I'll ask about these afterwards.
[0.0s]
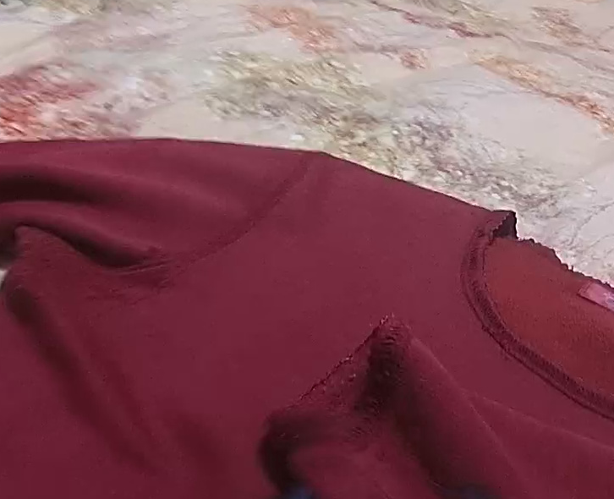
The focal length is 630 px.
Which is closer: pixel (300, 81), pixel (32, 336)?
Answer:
Pixel (32, 336)
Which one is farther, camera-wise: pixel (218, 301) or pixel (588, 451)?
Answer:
Pixel (218, 301)
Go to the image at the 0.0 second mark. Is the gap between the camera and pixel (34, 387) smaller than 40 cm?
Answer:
Yes
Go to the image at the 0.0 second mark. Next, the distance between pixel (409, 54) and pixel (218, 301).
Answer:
About 48.7 cm
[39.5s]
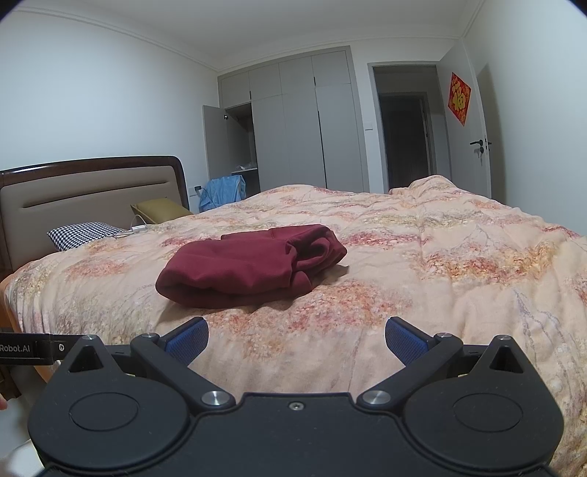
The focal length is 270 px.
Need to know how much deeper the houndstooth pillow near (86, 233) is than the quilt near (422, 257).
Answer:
About 67.8 cm
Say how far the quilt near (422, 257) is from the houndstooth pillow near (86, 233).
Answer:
About 145.0 cm
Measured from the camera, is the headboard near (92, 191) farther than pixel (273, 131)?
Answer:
No
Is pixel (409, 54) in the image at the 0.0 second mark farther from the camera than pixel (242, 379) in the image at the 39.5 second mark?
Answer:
Yes
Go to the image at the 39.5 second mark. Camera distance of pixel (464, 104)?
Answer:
About 197.7 cm
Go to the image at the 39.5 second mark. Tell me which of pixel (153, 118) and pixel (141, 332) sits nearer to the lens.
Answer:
Pixel (141, 332)
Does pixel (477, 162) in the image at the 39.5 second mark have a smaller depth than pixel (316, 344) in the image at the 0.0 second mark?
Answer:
No
